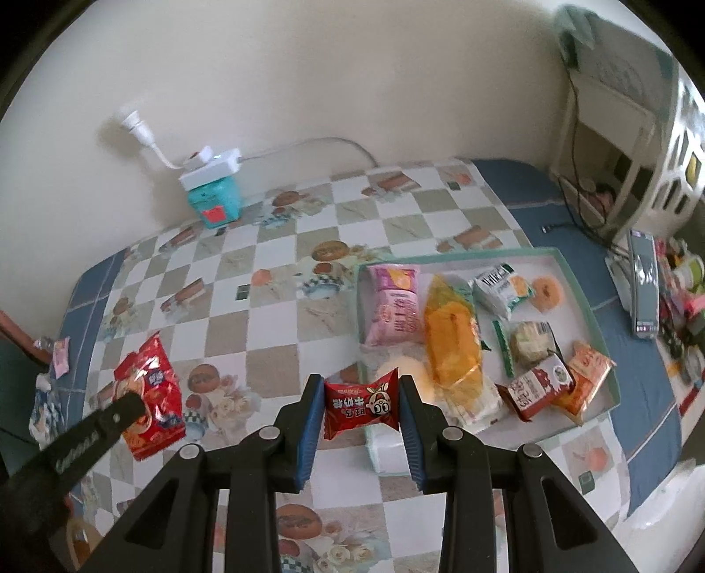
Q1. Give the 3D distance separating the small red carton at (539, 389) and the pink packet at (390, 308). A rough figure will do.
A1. I'd say 17 centimeters.

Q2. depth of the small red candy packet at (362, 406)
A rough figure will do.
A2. It's 11 centimeters away.

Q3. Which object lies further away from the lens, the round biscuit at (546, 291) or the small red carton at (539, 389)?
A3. The round biscuit is further away.

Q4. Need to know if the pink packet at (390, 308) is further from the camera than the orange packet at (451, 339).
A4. Yes.

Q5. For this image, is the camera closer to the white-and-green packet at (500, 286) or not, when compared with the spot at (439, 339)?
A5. No.

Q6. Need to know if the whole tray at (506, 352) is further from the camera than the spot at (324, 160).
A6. No.

